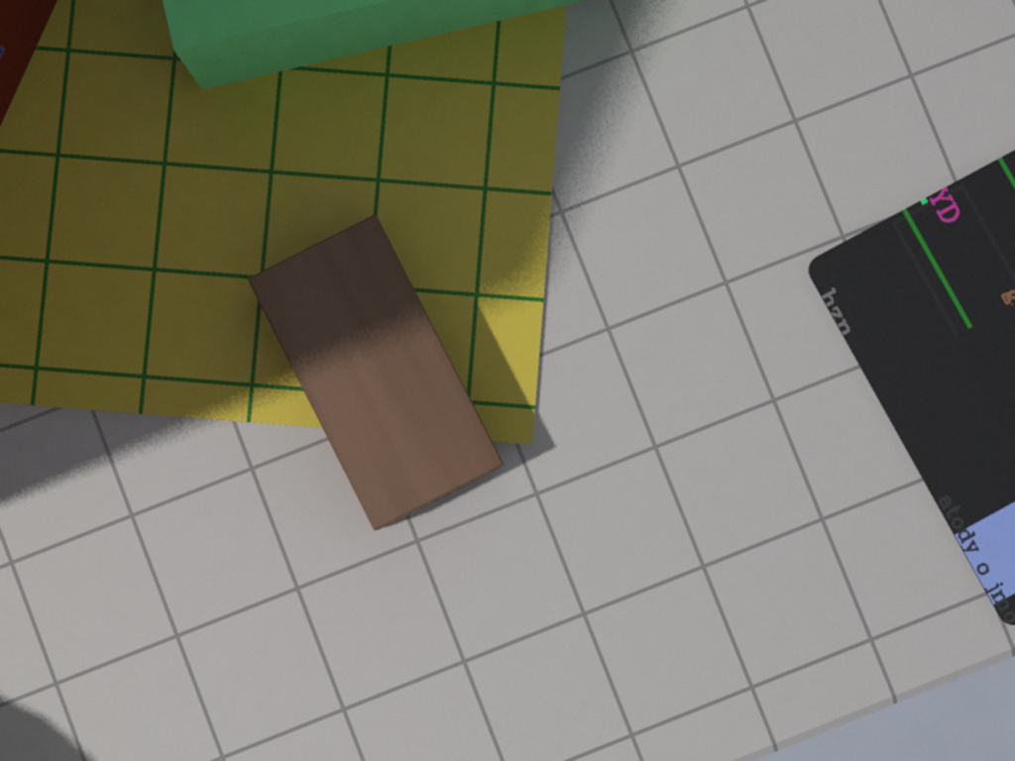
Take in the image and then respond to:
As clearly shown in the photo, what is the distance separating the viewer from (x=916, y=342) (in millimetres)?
342

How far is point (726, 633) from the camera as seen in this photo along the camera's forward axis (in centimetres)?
33.8

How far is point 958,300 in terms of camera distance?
1.125 ft

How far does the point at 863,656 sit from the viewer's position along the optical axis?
1.109 feet

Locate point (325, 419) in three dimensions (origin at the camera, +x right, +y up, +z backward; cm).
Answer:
(-3.6, -0.8, -32.6)

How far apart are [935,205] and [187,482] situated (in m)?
0.165

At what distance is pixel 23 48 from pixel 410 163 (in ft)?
0.271

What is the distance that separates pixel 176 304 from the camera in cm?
34.2

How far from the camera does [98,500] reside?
0.340 meters

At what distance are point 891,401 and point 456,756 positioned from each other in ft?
0.378

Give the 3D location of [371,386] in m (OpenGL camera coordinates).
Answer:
(-0.027, -0.001, -0.327)

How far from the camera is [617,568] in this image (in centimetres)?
33.9

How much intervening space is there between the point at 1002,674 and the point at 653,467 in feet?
3.093

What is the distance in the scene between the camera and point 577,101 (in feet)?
1.138
